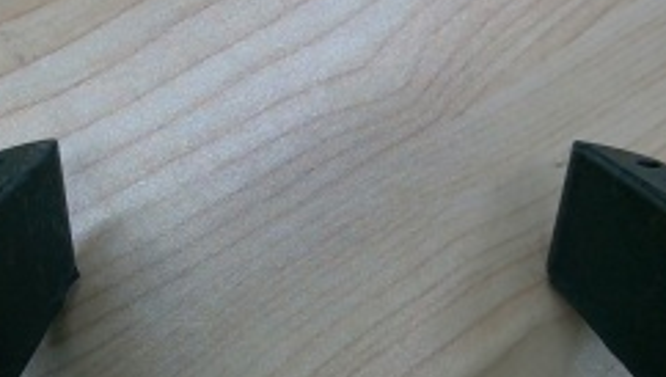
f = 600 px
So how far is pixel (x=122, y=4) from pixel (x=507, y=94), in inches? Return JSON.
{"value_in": 3}
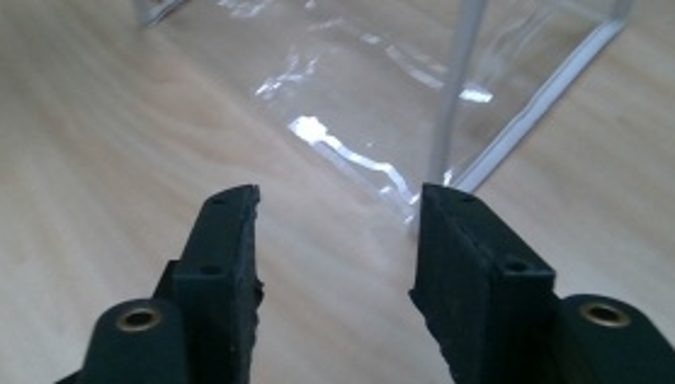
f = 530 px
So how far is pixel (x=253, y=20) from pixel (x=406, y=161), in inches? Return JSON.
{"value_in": 6}
